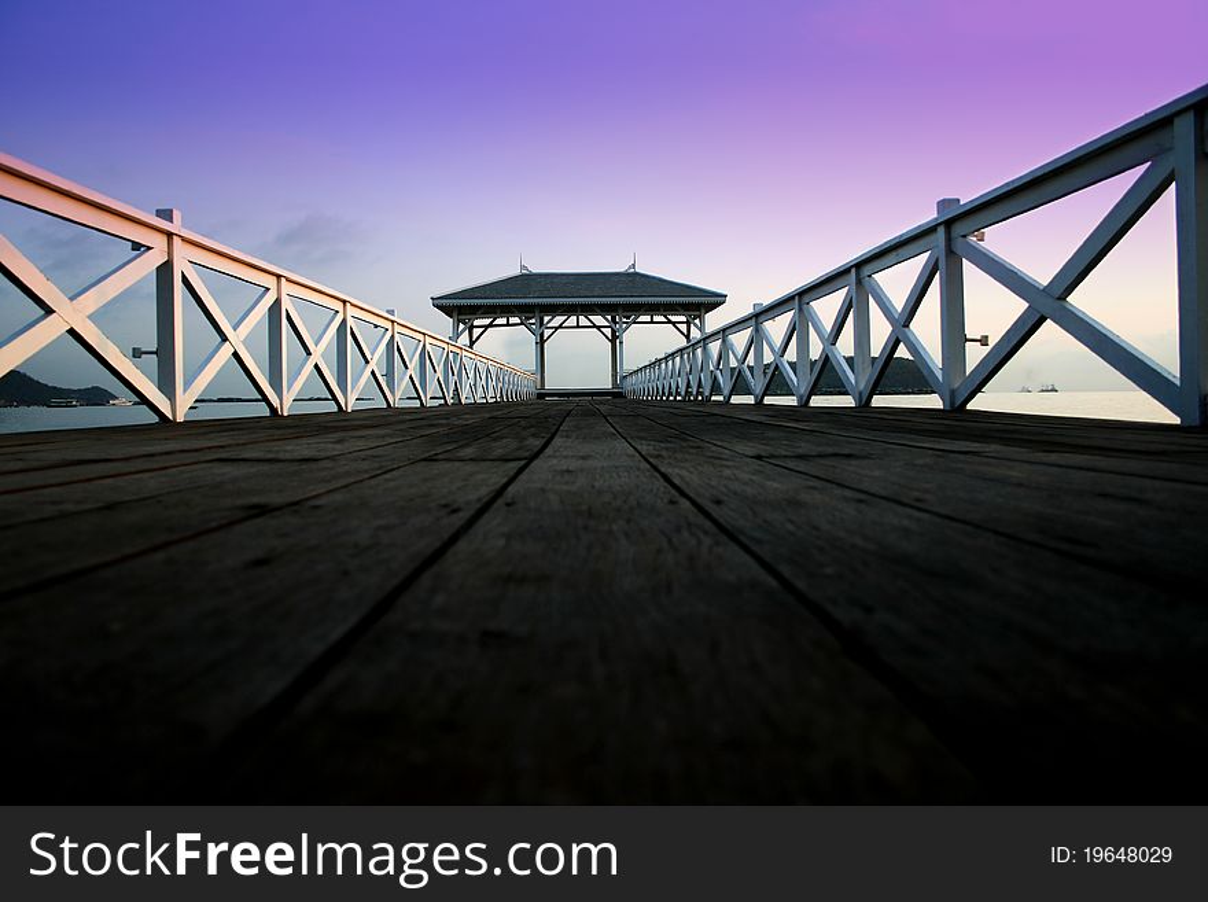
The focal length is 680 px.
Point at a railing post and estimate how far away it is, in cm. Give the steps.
Position in the image: (169, 319)
Endpoints: (169, 209), (175, 420)
Size in the image = sqrt((175 - 169)^2 + (420 - 209)^2) = 211 px
Actual size: about 115.0 cm
Depth = focal length * actual size / size in the image = 680 * 115.0 / 211 = 370.6 cm
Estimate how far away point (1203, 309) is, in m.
2.716
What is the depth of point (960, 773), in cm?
120.6
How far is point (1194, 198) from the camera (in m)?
2.745
